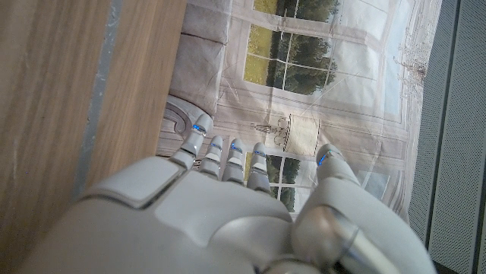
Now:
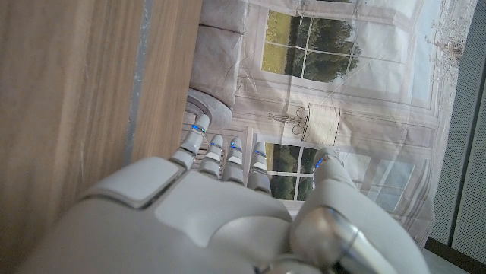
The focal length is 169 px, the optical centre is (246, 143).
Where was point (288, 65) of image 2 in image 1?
[270, 77]
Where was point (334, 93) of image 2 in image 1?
[313, 106]
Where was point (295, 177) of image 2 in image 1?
[276, 188]
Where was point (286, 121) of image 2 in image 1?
[268, 131]
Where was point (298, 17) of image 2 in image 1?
[278, 32]
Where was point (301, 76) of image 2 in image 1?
[282, 88]
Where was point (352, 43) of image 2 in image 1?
[329, 59]
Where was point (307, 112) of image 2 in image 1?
[288, 122]
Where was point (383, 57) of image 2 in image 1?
[357, 73]
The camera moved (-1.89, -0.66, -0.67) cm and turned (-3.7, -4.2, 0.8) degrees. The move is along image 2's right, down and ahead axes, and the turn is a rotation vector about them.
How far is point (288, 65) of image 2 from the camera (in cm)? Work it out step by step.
In image 1: (270, 77)
Lens distortion: small, but non-square pixels can throw off triangulation
Depth ≈ 49.0 cm
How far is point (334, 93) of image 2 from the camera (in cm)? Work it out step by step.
In image 1: (313, 106)
Lens distortion: small
Without the rotation = (313, 106) rotated by (3.7, 4.2, -0.8) degrees = (328, 92)
Disparity in x = 328 − 334 = -6 px, too small to triangulate
Depth ≈ 51.5 cm
